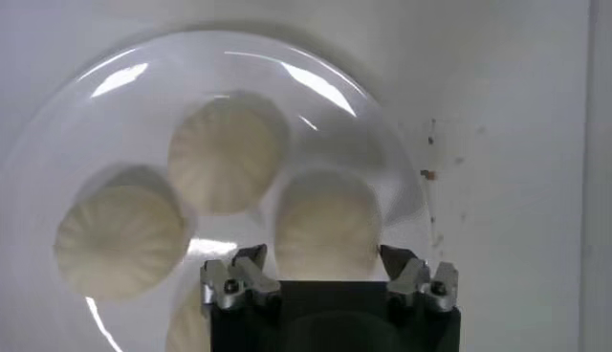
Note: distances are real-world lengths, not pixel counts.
What's the distance between point x=534, y=91 and point x=35, y=165? 15.5 inches.
I need to know: is point x=15, y=112 over 20 inches from the camera? Write 1 for yes and 0 for no. 0
Quick check: how far is point x=55, y=151 from point x=325, y=297? 8.3 inches.
closest to cam between point x=125, y=211 and point x=342, y=63? Point x=125, y=211.
the depth at point x=35, y=165? 8.5 inches.
